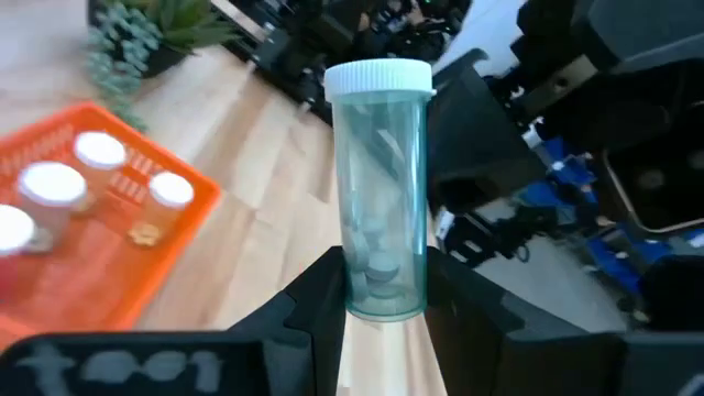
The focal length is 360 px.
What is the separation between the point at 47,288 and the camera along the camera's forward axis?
0.705 ft

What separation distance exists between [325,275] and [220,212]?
290mm

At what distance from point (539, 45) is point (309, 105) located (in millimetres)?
488

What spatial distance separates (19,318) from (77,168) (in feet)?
0.30

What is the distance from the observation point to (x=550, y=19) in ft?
0.48

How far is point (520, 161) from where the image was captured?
14.4 cm

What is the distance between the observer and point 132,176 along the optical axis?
0.27m

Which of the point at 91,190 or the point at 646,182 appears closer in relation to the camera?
the point at 646,182

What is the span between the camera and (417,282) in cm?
9.1

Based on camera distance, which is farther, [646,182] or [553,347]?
[646,182]

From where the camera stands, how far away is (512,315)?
6.3cm

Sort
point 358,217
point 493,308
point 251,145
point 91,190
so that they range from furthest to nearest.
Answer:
point 251,145
point 91,190
point 358,217
point 493,308

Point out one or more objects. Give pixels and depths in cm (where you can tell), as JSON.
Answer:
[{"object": "clear pale-green pill bottle", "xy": [380, 198]}, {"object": "white cap", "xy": [377, 77], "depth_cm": 7.8}]

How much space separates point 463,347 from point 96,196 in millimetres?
268

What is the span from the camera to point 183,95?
0.42 m

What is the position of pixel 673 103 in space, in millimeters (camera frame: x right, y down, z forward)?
(122, -37, 135)

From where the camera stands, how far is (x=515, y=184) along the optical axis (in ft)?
0.51

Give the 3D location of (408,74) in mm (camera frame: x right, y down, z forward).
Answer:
(12, -28, 79)
